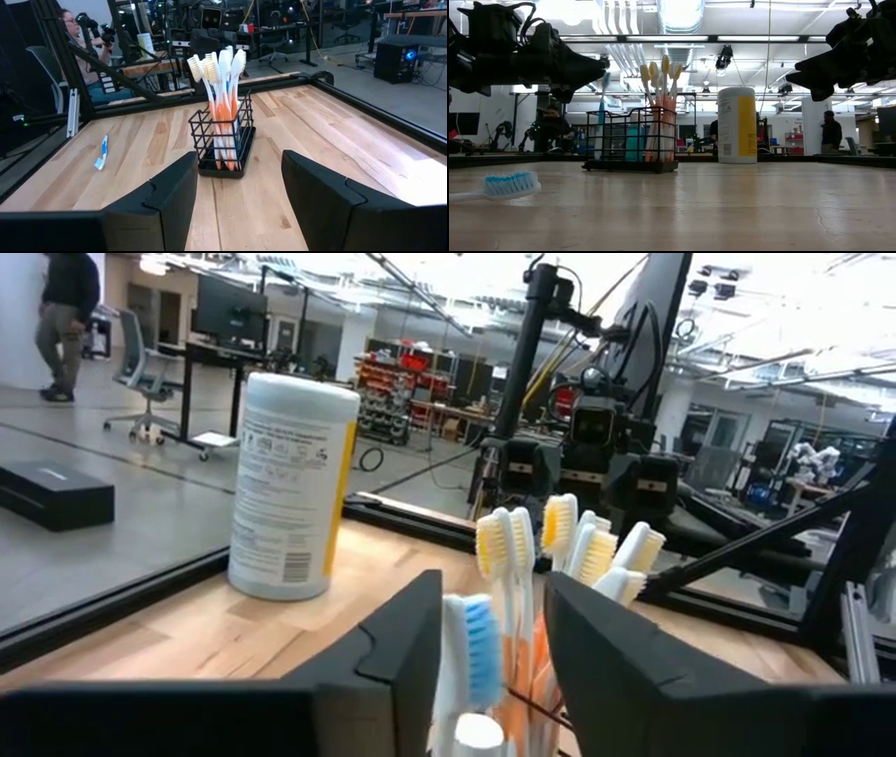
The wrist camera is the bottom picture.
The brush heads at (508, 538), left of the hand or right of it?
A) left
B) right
B
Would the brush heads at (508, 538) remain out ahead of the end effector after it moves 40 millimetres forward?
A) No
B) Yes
B
